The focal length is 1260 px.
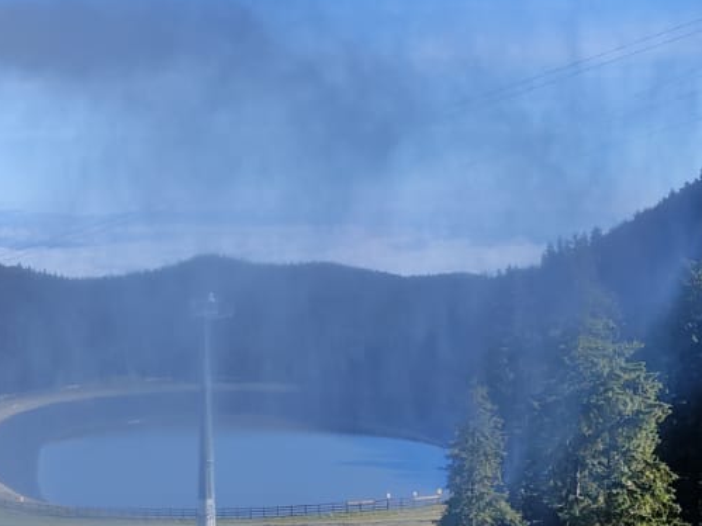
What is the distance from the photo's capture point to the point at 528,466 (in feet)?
157

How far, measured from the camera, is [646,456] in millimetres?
45684

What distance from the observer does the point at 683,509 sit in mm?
52789

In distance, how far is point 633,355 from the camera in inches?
1886

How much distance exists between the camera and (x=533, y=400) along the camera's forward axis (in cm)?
4796

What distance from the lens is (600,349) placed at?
4567cm

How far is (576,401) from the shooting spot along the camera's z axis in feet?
150

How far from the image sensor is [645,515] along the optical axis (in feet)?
150

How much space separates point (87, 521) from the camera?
254 feet
